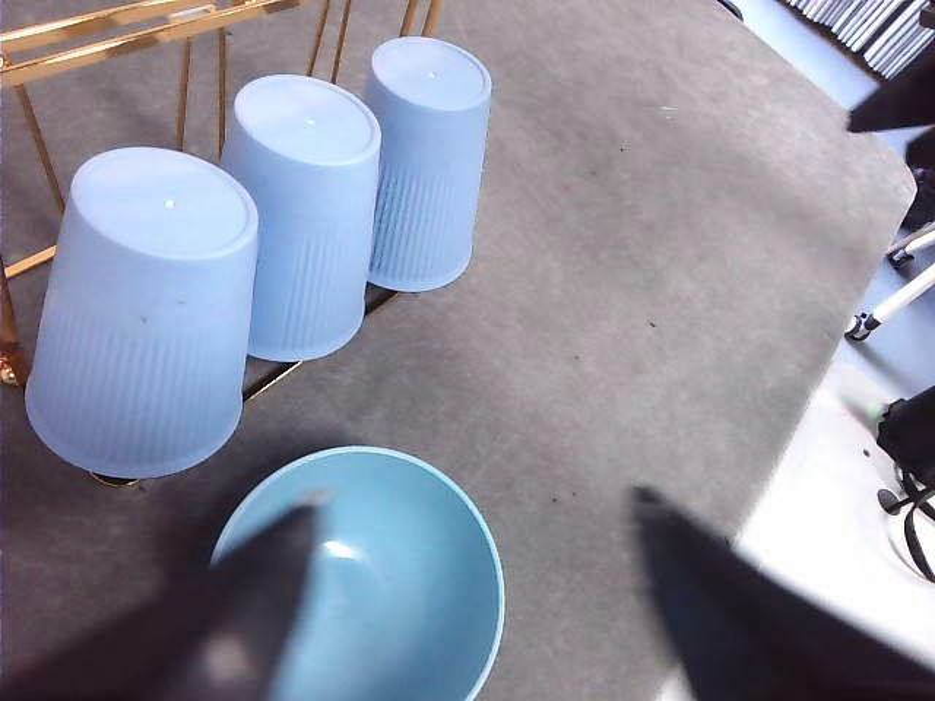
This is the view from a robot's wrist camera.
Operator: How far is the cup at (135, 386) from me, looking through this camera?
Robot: From where the picture was taken, the cup at (135, 386) is about 23.8 cm away.
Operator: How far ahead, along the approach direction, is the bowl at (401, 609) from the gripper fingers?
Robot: Projected onto the approach axis, the distance from the fingertips to the bowl comes to 14.5 cm.
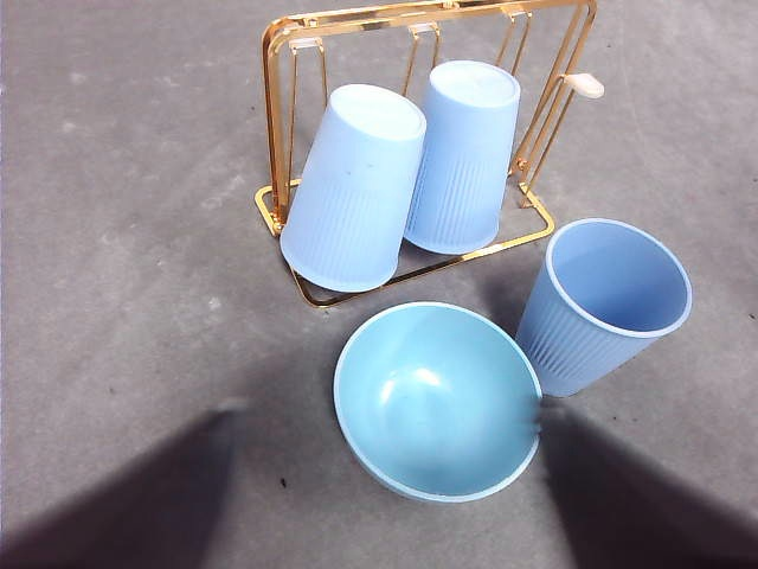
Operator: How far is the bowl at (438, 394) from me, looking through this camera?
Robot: From where the picture was taken, the bowl is about 35.6 cm away.
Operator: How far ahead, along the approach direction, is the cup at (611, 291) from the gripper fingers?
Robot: Projected onto the approach axis, the distance from the fingertips to the cup at (611, 291) comes to 22.9 cm.
